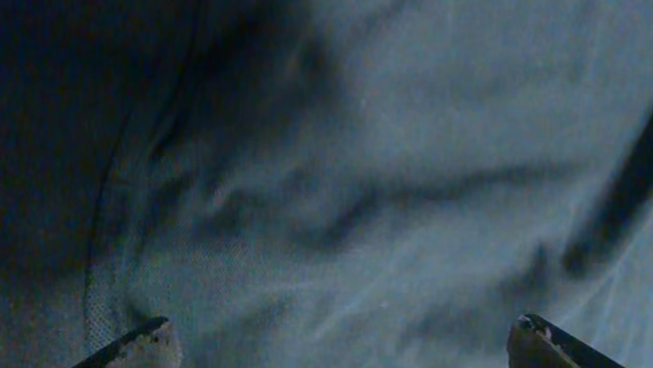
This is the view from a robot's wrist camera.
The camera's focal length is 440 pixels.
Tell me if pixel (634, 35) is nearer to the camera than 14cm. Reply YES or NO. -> NO
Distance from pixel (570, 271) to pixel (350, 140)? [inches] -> About 6.5in
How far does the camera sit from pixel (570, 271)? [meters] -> About 0.242m
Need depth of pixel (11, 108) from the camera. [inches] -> About 4.7in
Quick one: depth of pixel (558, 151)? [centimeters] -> About 22.7cm
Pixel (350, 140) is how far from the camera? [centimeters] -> About 16.8cm
